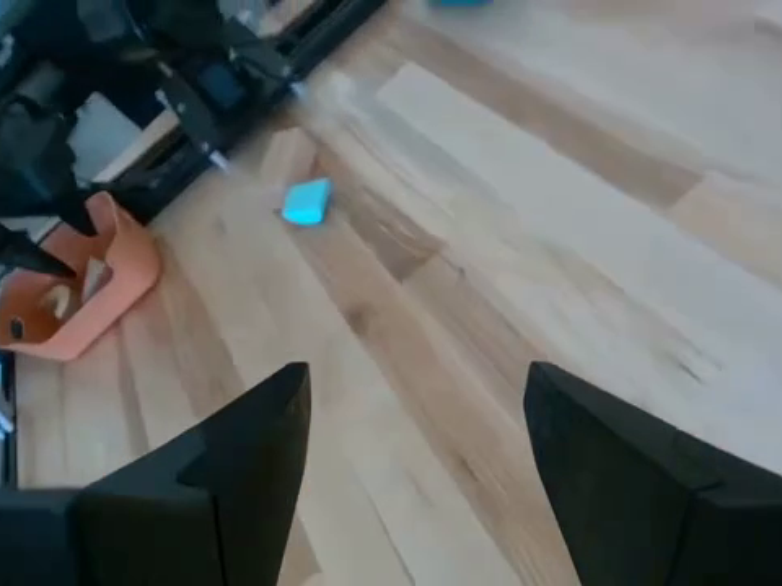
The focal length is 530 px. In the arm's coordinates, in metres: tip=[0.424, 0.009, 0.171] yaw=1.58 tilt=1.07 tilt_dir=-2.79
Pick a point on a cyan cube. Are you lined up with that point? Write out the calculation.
Cyan cube: pixel (307, 202)
Going straight down, the gripper lands at: (605, 534)
Offset right in the picture ≈ -0.156 m
Offset up in the picture ≈ 0.252 m
Picture right, in the arm's axes = (cos(yaw), sin(yaw)) = (cos(1.58), sin(1.58)) = (-0.009, 1.000)
Picture up, in the arm's axes = (-sin(yaw), cos(yaw)) = (-1.000, -0.009)
Move = offset right × picture right + offset up × picture up = -0.156 × (-0.009, 1.000) + 0.252 × (-1.000, -0.009) = (-0.251, -0.158) m
Goal = tip + move = (0.424, 0.009) + (-0.251, -0.158) = (0.173, -0.149) m
Distance to move = √((-0.251)² + (-0.158)²) = 0.297 m
Lined up (within 0.02 m)? 0.297 ≥ 0.02, so no
